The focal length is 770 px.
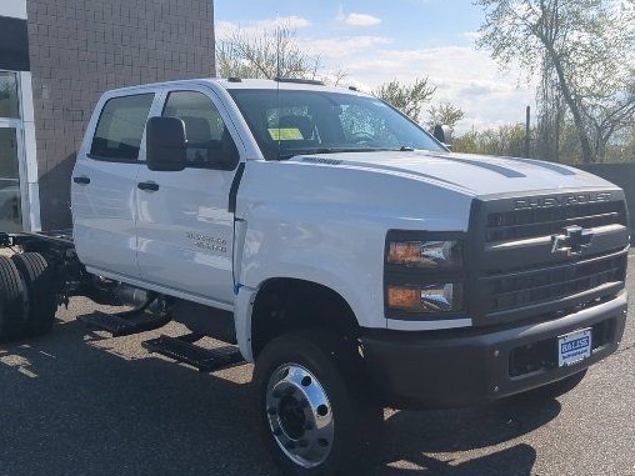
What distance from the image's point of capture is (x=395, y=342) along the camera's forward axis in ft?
11.9

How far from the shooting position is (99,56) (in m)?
16.8

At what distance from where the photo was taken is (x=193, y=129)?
206 inches

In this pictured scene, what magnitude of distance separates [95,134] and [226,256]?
2410mm

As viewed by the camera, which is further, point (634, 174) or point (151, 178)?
point (634, 174)

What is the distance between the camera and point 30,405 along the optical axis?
553 cm

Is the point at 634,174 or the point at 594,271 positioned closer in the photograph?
the point at 594,271

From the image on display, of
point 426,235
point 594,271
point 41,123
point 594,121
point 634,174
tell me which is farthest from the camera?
point 594,121

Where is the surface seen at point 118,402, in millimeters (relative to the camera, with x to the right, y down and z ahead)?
(-1440, 1193, 5598)

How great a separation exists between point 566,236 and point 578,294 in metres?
0.35

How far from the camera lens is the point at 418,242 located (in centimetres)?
359

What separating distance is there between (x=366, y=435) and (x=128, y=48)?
15.1 meters

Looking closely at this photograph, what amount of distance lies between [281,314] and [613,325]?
192 centimetres

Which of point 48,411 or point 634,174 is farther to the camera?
point 634,174

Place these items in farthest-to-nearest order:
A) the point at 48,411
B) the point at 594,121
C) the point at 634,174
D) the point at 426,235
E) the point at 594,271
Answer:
the point at 594,121, the point at 634,174, the point at 48,411, the point at 594,271, the point at 426,235

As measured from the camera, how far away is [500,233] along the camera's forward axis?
12.1ft

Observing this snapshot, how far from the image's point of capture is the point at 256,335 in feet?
15.1

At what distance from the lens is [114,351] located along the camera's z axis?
7069 millimetres

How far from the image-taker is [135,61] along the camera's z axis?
17446mm

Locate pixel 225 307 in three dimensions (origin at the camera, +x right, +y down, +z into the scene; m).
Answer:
(-0.58, 0.44, 4.86)

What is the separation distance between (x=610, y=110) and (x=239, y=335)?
92.1ft

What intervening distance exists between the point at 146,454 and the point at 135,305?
1.80m

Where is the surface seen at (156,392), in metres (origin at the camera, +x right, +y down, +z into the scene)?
(-1.21, 1.17, 5.84)
